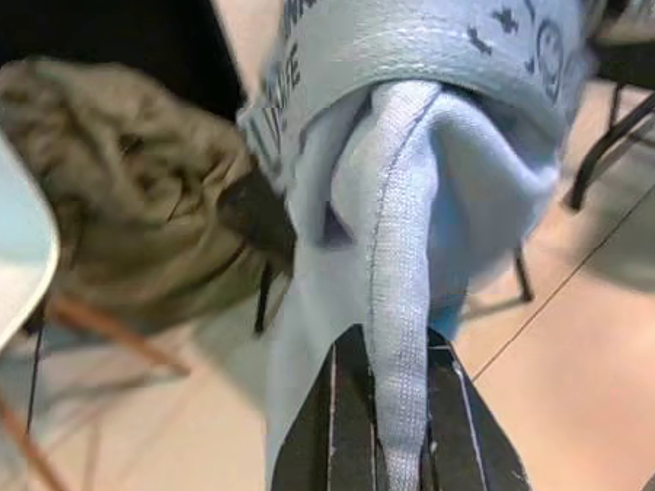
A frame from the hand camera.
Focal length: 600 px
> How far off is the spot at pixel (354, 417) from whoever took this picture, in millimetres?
75
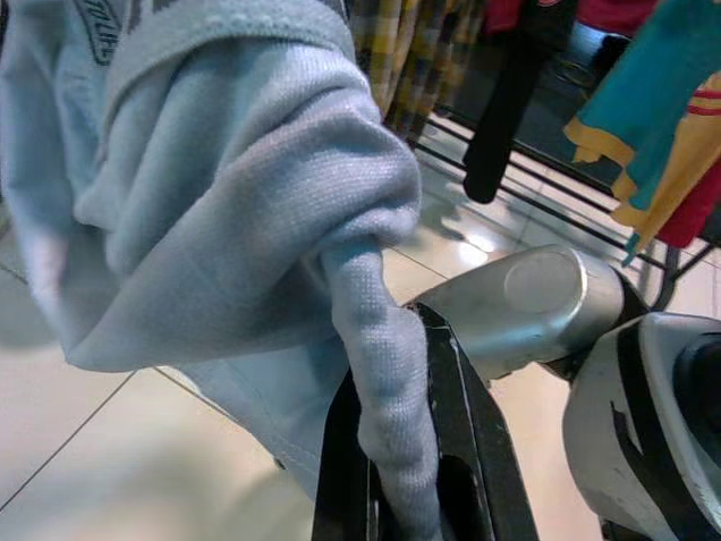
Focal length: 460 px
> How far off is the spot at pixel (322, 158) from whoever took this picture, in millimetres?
71
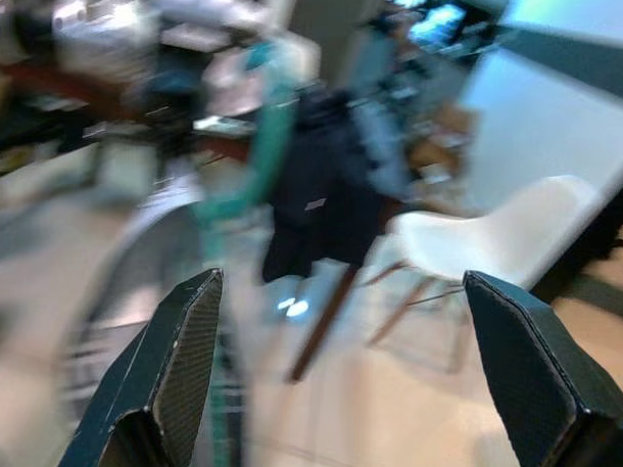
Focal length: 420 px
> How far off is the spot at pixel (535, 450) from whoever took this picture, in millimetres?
76
